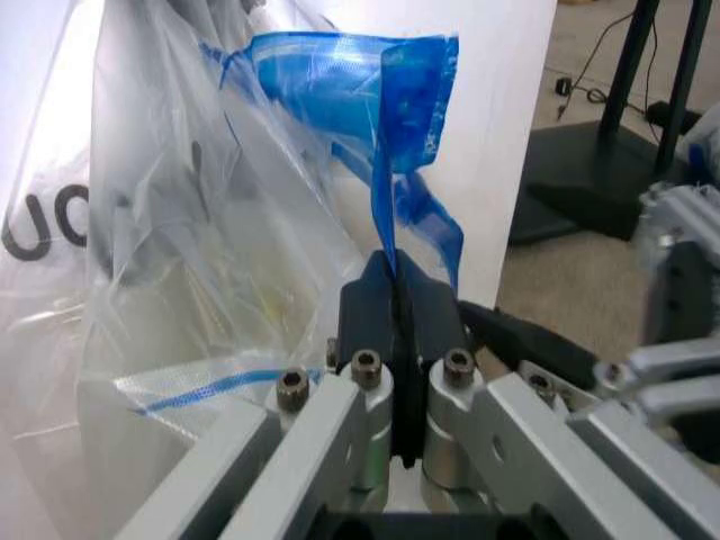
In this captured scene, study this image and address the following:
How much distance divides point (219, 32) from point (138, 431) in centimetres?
22.4

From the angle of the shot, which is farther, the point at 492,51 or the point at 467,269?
the point at 467,269

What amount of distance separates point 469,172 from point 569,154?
2.695 ft

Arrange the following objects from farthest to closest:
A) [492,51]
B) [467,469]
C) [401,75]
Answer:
1. [492,51]
2. [401,75]
3. [467,469]

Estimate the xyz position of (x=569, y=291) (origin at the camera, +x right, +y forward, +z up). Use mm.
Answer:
(499, 862, -35)

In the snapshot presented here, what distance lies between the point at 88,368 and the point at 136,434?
0.053 meters

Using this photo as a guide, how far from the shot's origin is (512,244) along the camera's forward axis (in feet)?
3.134

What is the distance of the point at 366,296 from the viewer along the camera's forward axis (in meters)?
0.116

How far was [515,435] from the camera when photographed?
0.069 metres

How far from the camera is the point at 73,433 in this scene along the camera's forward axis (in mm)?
256

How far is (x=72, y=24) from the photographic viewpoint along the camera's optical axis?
8.21 inches

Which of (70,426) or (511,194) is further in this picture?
(511,194)

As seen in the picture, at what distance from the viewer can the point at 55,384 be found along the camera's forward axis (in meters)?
0.244

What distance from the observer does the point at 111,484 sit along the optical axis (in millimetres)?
278

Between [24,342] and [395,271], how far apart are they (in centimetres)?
25.2

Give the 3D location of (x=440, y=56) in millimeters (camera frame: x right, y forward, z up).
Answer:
(32, 144, 64)

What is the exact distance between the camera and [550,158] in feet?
3.752
